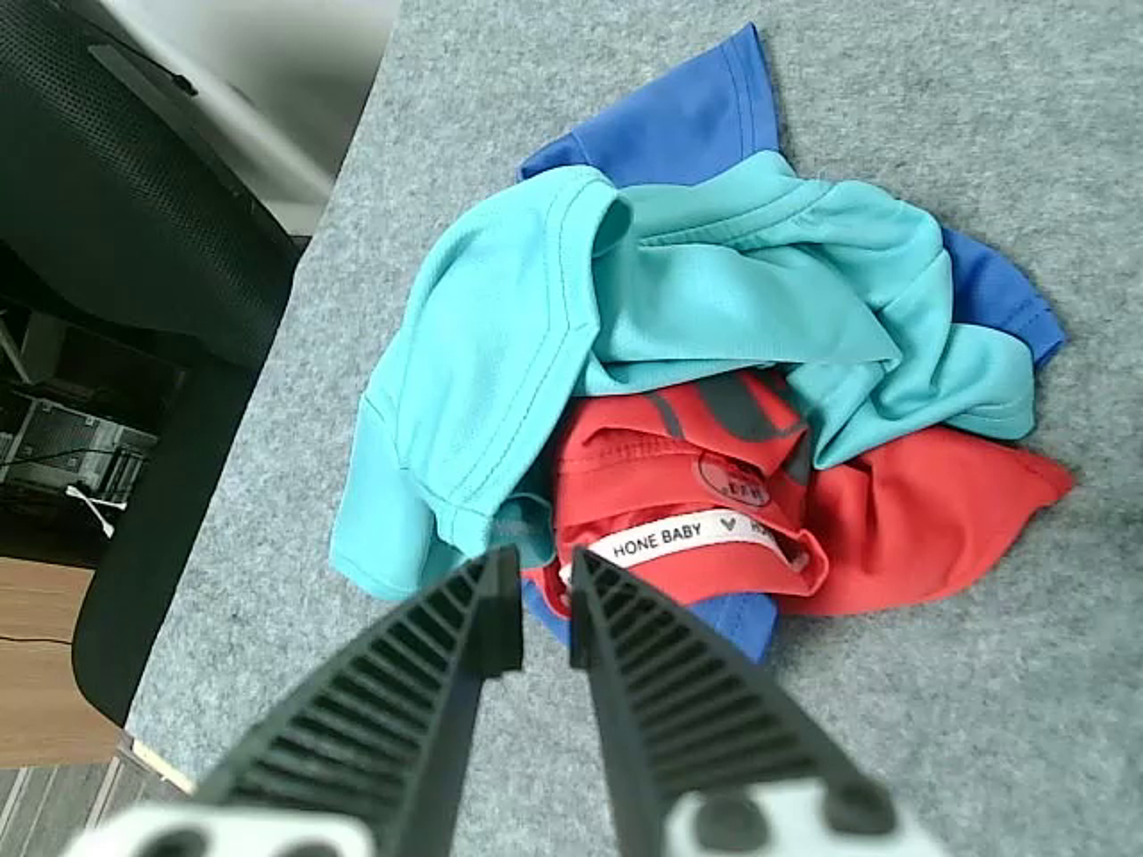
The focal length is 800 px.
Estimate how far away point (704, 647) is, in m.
0.103
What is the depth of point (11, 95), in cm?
51.2
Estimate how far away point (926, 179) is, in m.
0.319
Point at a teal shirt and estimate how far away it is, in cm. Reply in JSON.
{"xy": [574, 286], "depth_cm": 22.6}
